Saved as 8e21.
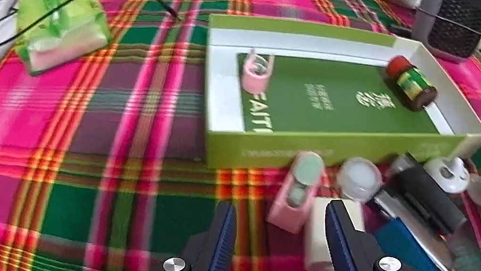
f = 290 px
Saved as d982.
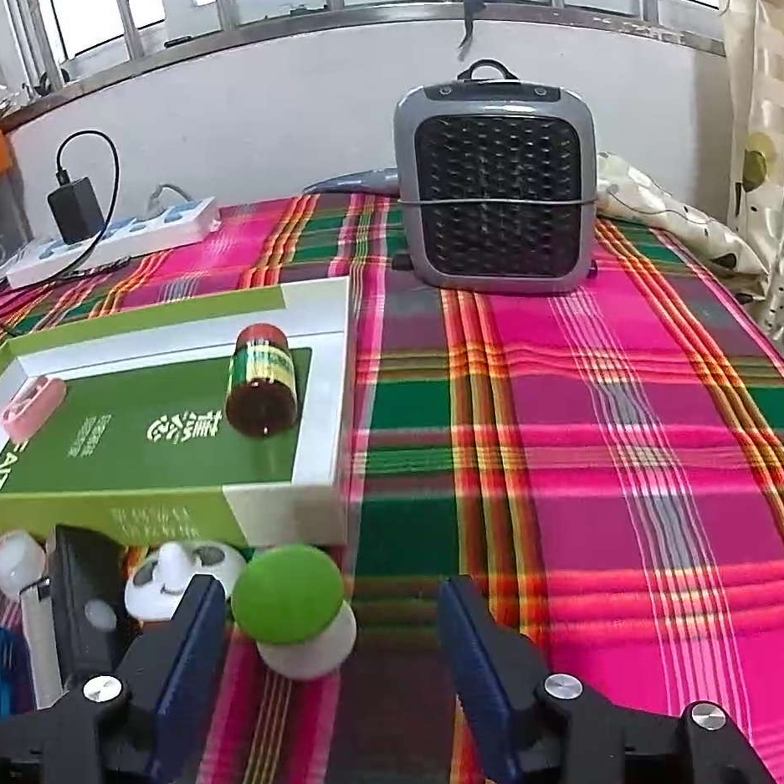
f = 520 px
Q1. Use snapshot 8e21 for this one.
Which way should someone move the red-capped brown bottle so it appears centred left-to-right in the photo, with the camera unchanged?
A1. left

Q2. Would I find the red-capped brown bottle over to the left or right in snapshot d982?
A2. left

